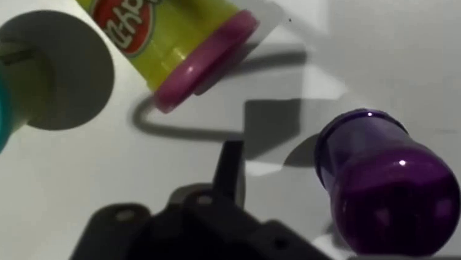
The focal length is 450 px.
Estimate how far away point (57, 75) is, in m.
0.195
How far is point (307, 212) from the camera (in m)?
0.218
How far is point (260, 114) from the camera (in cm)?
20.5
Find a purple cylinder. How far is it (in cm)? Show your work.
Pixel: (393, 198)
Edges: (330, 204), (445, 163)
Apparent size = √((445 - 330)² + (204 - 163)²) = 122 px
Physical size ≈ 3.9 cm
Depth = focal length × physical size / apparent size = 450 × 3.9 / 122 = 14.4 cm
